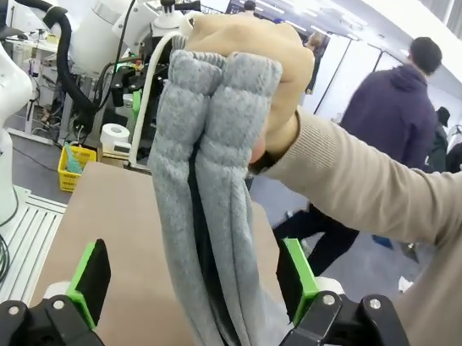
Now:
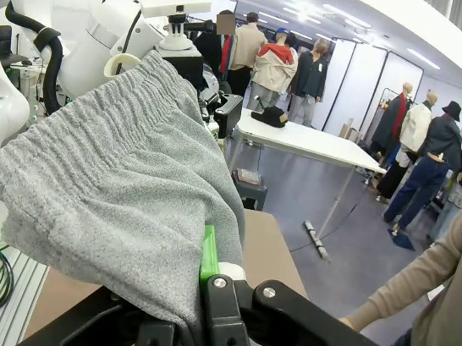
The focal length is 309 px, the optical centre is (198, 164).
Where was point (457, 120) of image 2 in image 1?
[445, 125]
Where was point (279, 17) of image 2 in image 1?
[276, 6]
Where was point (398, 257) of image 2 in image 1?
[376, 253]
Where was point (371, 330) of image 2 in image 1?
hidden
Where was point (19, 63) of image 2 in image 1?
[15, 36]
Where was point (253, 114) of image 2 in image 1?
hidden
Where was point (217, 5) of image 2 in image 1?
out of view
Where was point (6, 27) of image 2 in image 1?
out of view
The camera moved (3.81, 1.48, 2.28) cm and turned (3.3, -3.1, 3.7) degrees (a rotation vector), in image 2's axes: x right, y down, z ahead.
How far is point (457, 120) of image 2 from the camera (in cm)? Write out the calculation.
Same point in image 1: (445, 125)
Lens distortion: too large to triangulate
Depth ≈ 258.7 cm
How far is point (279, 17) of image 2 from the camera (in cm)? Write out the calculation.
Same point in image 1: (276, 6)
Lens distortion: too large to triangulate
Depth ≈ 606.5 cm
